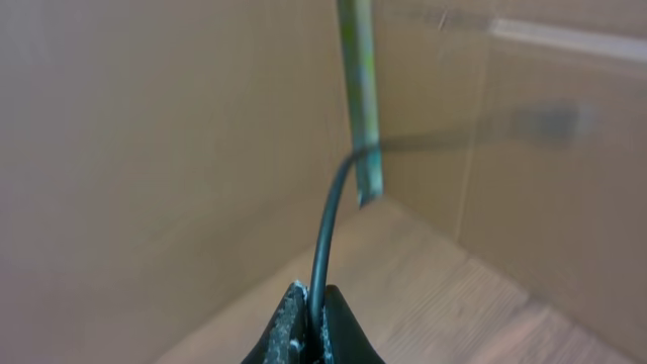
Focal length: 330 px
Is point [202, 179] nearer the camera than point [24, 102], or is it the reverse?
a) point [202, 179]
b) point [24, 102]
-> b) point [24, 102]
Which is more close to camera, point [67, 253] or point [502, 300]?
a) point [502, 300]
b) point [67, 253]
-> b) point [67, 253]
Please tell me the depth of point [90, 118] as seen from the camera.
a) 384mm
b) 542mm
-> a) 384mm
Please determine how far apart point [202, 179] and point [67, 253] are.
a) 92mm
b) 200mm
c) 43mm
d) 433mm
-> b) 200mm
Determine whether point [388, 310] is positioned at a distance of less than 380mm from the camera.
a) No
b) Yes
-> a) No
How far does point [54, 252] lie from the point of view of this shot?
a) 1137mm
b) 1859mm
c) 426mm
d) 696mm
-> c) 426mm
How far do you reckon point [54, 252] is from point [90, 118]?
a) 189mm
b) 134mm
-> a) 189mm
